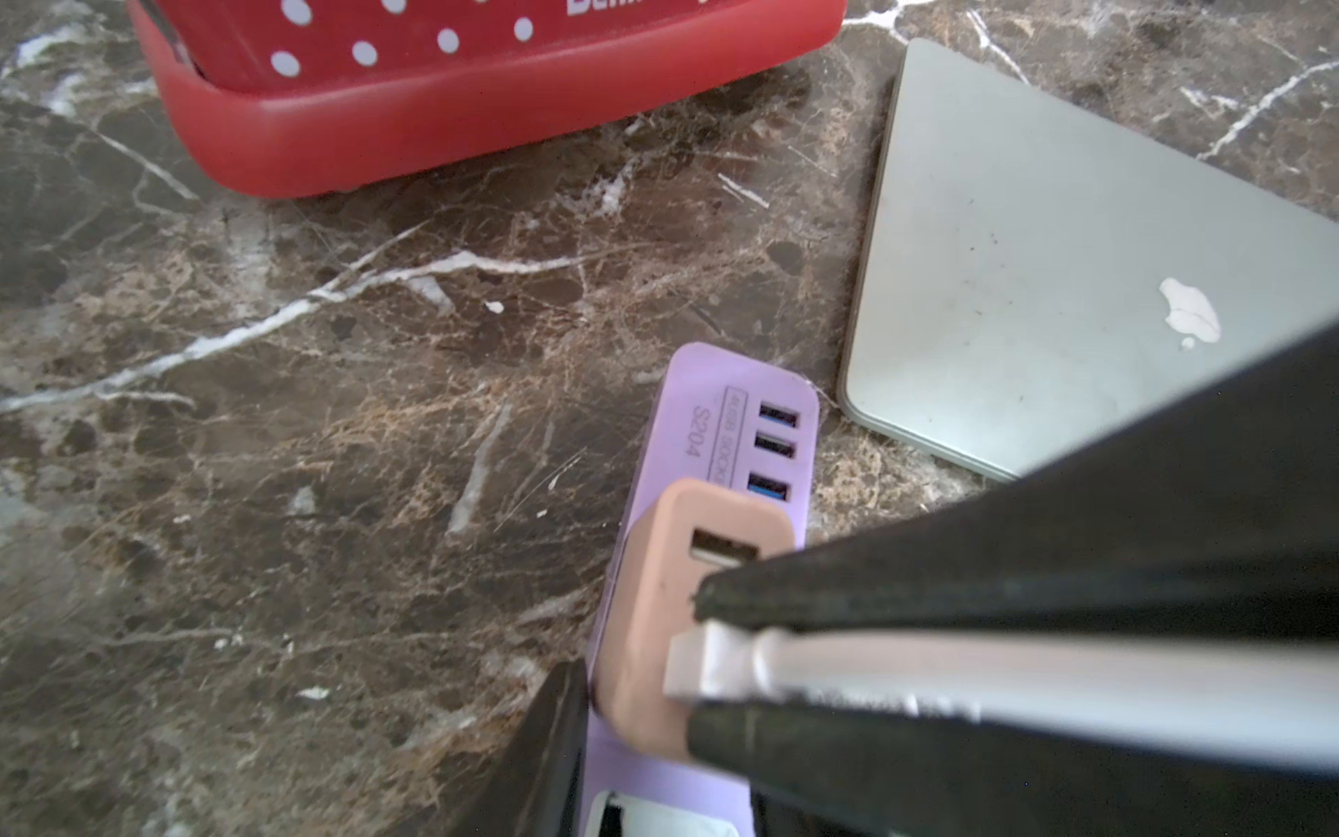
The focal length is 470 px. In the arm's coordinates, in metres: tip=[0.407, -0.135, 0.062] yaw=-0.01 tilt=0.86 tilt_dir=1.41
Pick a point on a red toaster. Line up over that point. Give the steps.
Red toaster: pixel (434, 95)
Going straight down, the gripper lands at: (663, 683)
Gap right in the picture ~ -0.072 m
Gap up in the picture ~ 0.157 m
Picture right, in the arm's axes = (cos(yaw), sin(yaw)) = (cos(-0.01), sin(-0.01)) = (1.000, -0.010)
Picture up, in the arm's axes = (-sin(yaw), cos(yaw)) = (0.010, 1.000)
Move = gap right * picture right + gap up * picture up = -0.072 * (1.000, -0.010) + 0.157 * (0.010, 1.000) = (-0.070, 0.158) m
Goal = tip + move = (0.407, -0.135) + (-0.070, 0.158) = (0.337, 0.023) m
Distance to move = sqrt((-0.070)**2 + 0.158**2) = 0.173 m
Already lined up (within 0.02 m)? 0.173 >= 0.02, so no
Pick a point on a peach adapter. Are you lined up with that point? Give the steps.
Peach adapter: pixel (653, 580)
Going straight down, the gripper lands at: (663, 683)
Gap right in the picture ~ -0.006 m
Gap up in the picture ~ 0.017 m
Picture right, in the arm's axes = (cos(yaw), sin(yaw)) = (cos(-0.01), sin(-0.01)) = (1.000, -0.010)
Picture up, in the arm's axes = (-sin(yaw), cos(yaw)) = (0.010, 1.000)
Move = gap right * picture right + gap up * picture up = -0.006 * (1.000, -0.010) + 0.017 * (0.010, 1.000) = (-0.006, 0.017) m
Goal = tip + move = (0.407, -0.135) + (-0.006, 0.017) = (0.401, -0.118) m
Distance to move = sqrt((-0.006)**2 + 0.017**2) = 0.018 m
Lined up (within 0.02 m)? 0.018 < 0.02, so yes
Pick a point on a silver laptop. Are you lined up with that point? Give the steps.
Silver laptop: pixel (1051, 252)
Going straight down, the gripper lands at: (663, 683)
Gap right in the picture ~ 0.183 m
Gap up in the picture ~ 0.152 m
Picture right, in the arm's axes = (cos(yaw), sin(yaw)) = (cos(-0.01), sin(-0.01)) = (1.000, -0.010)
Picture up, in the arm's axes = (-sin(yaw), cos(yaw)) = (0.010, 1.000)
Move = gap right * picture right + gap up * picture up = 0.183 * (1.000, -0.010) + 0.152 * (0.010, 1.000) = (0.185, 0.150) m
Goal = tip + move = (0.407, -0.135) + (0.185, 0.150) = (0.592, 0.015) m
Distance to move = sqrt(0.185**2 + 0.150**2) = 0.238 m
Lined up (within 0.02 m)? 0.238 >= 0.02, so no
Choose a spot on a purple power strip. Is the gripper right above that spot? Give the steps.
Purple power strip: pixel (699, 378)
Going straight down, the gripper lands at: (663, 683)
Gap right in the picture ~ 0.014 m
Gap up in the picture ~ 0.074 m
Picture right, in the arm's axes = (cos(yaw), sin(yaw)) = (cos(-0.01), sin(-0.01)) = (1.000, -0.010)
Picture up, in the arm's axes = (-sin(yaw), cos(yaw)) = (0.010, 1.000)
Move = gap right * picture right + gap up * picture up = 0.014 * (1.000, -0.010) + 0.074 * (0.010, 1.000) = (0.015, 0.074) m
Goal = tip + move = (0.407, -0.135) + (0.015, 0.074) = (0.422, -0.061) m
Distance to move = sqrt(0.015**2 + 0.074**2) = 0.076 m
Lined up (within 0.02 m)? 0.076 >= 0.02, so no
